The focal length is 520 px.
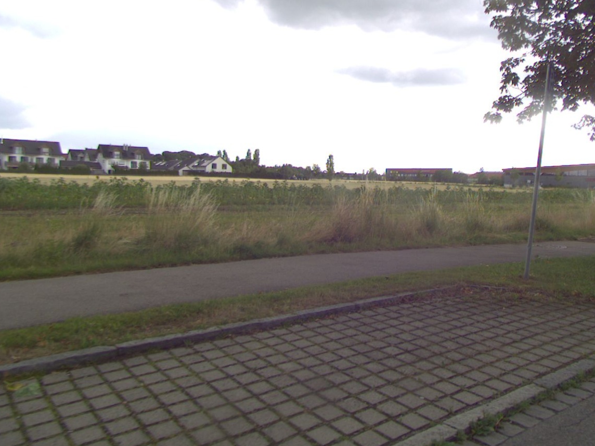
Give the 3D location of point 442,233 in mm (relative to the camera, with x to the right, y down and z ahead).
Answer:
(3578, 237, 12471)

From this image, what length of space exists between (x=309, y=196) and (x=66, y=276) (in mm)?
24842

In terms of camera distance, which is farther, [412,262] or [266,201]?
[266,201]

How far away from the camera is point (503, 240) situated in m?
12.3

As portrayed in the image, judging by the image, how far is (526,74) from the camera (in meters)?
8.41

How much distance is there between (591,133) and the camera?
10.2 metres

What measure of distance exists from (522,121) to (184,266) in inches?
258

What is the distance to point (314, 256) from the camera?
29.0 feet

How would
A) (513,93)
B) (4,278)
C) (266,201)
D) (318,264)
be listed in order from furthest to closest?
(266,201) > (513,93) > (318,264) > (4,278)

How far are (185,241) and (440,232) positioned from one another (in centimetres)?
643

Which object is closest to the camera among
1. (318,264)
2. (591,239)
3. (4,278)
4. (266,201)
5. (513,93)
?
(4,278)

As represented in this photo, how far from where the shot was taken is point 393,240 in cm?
1072

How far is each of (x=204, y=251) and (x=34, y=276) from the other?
242 cm

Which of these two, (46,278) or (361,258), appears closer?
(46,278)

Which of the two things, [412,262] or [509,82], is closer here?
[412,262]

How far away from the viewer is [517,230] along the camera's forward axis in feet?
44.0

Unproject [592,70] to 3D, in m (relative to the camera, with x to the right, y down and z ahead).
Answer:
(5.43, -2.69, 8.95)

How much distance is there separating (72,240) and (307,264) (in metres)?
3.65

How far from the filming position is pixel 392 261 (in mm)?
8220

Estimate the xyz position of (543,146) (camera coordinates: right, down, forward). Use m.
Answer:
(3.50, -1.04, 7.04)

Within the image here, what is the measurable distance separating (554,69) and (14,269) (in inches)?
340

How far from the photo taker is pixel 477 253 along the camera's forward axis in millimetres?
9423

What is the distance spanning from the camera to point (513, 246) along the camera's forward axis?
36.7 feet
